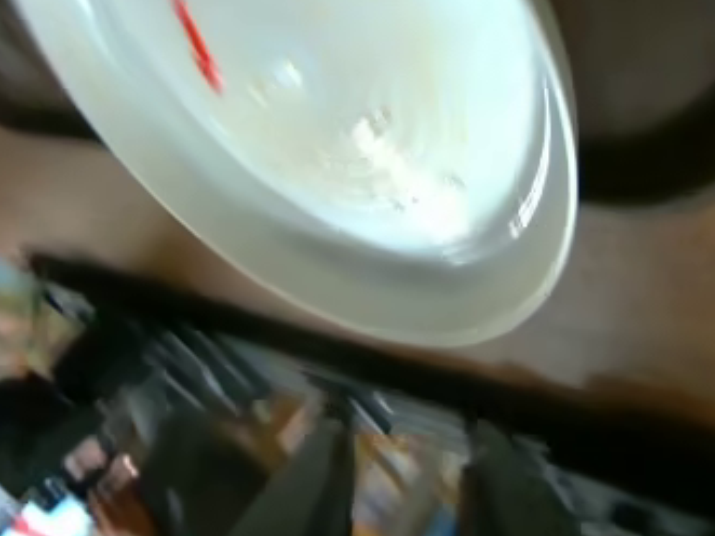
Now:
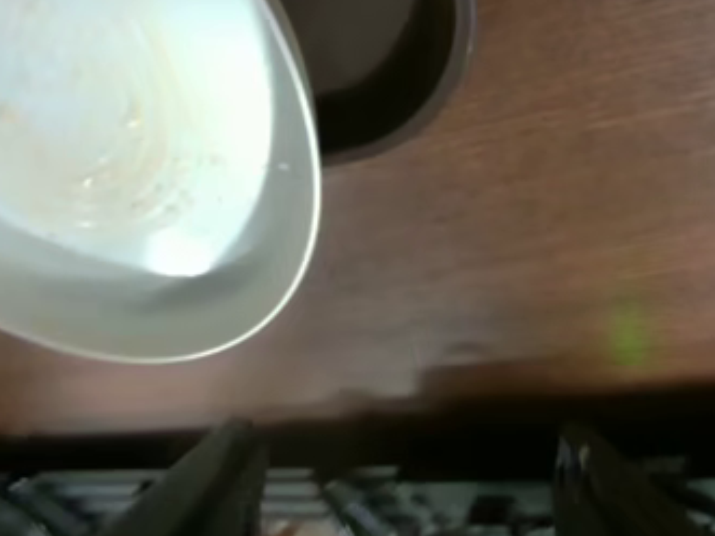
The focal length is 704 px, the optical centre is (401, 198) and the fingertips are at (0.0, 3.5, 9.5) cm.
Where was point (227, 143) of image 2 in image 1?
[470, 172]
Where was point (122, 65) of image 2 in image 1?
[383, 76]
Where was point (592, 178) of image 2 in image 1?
out of view
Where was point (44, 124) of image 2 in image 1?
[297, 104]
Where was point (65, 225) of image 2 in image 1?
[296, 187]
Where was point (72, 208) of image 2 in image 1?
[305, 176]
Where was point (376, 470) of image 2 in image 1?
[531, 442]
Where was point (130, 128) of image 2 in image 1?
[378, 131]
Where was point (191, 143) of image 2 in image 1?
[434, 160]
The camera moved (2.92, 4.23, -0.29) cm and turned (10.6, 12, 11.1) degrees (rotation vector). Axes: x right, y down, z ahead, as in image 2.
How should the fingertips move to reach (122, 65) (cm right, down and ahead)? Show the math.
Match in image 1: (383, 76)
Lens distortion: small
With the camera's turn undone = (383, 76) rotated by (-10.6, -12, -11.1) degrees = (223, 226)
Disparity in y = 226 - 65 = 161 px
Pixels from centre = 226 - 198 = 28 px
Depth = (focal length × move down - pixels from centre × move ahead) / disparity = (704 × 4.23 - 28 × (-0.29)) / 161 = (2977.92 - (-8.12)) / 161 = 2986.04 / 161 = 18.5 cm
Right of the camera = (x - centre x) × depth / focal length = (122 - 401) × 18.5 / 704 = -7.3 cm
Down from the camera = (y - centre y) × depth / focal length = (65 - 198) × 18.5 / 704 = -3.5 cm
From the fingertips = (right, down, depth) - fingertips = (-7.3, -3.5, 18.5) - (0.0, 3.5, 9.5) = (-7.3, -7.0, 9.0) cm
Between the fingers? no
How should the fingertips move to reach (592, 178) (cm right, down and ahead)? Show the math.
Match in image 1: out of view, so can't triangulate
Depth ≈ 19.3 cm
Right of the camera = (x - centre x) × depth / focal length = (592 - 401) × 19.3 / 704 = 5.2 cm
Down from the camera = (y - centre y) × depth / focal length = (178 - 198) × 19.3 / 704 = -0.5 cm
From the fingertips = (right, down, depth) - fingertips = (5.2, -0.5, 19.3) - (0.0, 3.5, 9.5) = (5.2, -4.0, 9.8) cm
Between the fingers? no
